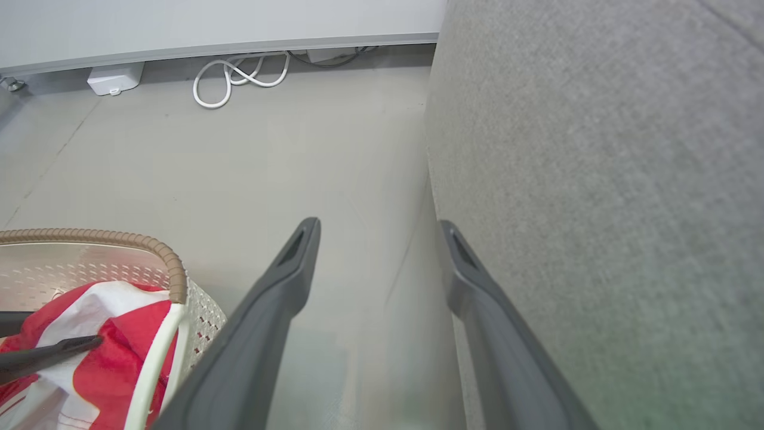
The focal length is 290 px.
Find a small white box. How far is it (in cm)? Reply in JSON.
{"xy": [114, 79], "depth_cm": 58.9}
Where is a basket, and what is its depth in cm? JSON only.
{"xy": [168, 257], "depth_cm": 23.2}
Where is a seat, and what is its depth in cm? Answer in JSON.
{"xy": [597, 180], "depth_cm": 9.4}
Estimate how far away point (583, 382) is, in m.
0.091
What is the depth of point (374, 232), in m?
0.419
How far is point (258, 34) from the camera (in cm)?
53.7
